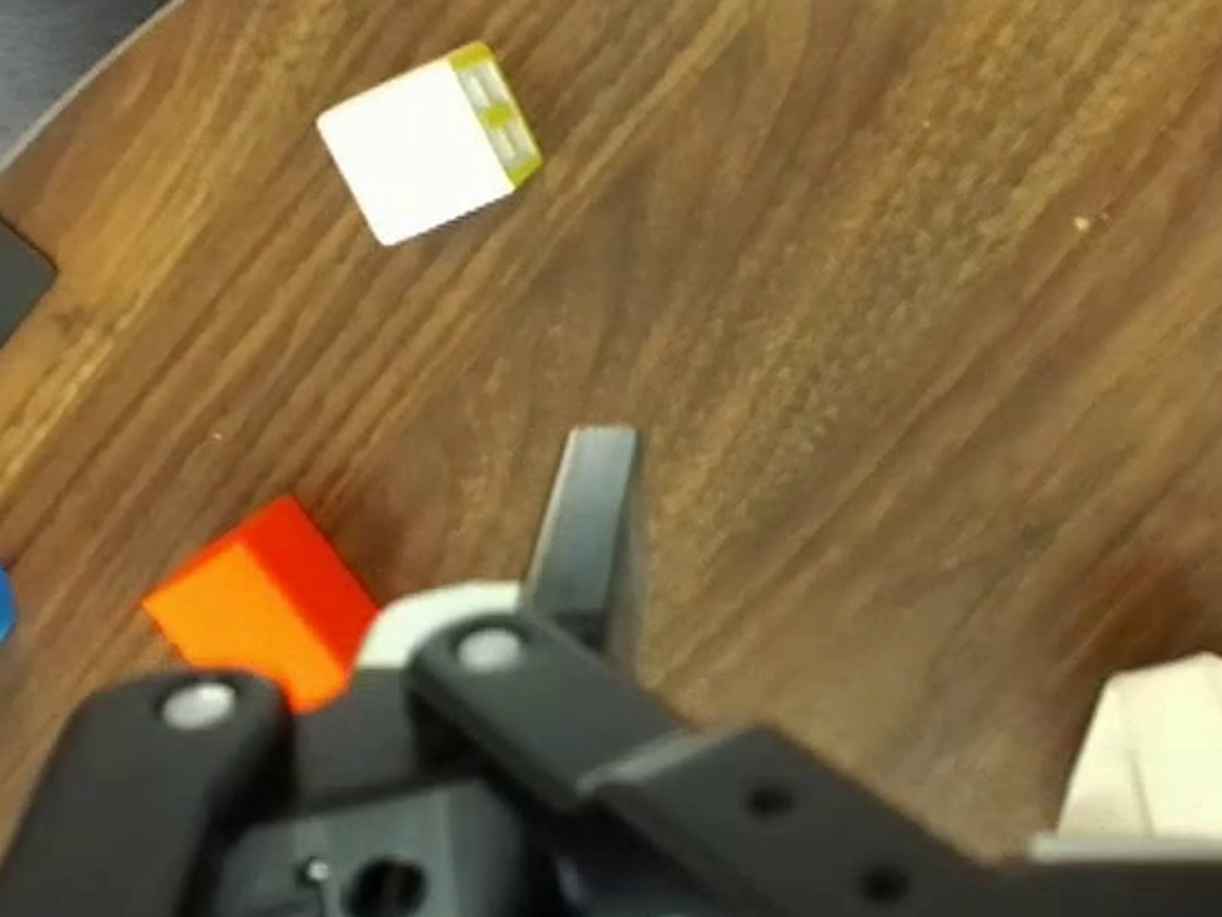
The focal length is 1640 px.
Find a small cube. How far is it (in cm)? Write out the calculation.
Location: (431, 141)
Opposite edges: (347, 184), (517, 105)
Size in the image = √((517 − 347)² + (184 − 105)²) = 187 px
Real size ≈ 3.9 cm
Distance from the camera = focal length × real size ÷ size in the image = 1640 × 3.9 ÷ 187 = 34.2 cm
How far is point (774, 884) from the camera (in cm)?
8.4
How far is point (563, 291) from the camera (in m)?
0.369
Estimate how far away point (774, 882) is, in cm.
8.5
